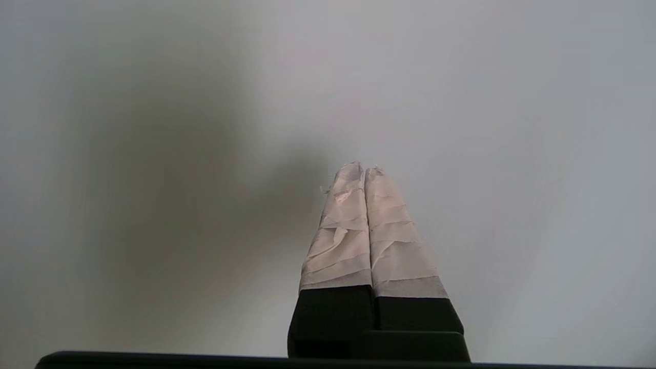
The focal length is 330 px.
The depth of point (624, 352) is thirty-five centimetres.
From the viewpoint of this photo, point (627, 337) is thirty-four centimetres away.
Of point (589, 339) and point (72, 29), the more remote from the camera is point (589, 339).
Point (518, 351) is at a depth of thirty-two centimetres.
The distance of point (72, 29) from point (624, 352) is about fifty-five centimetres.
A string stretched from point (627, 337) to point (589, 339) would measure five centimetres.
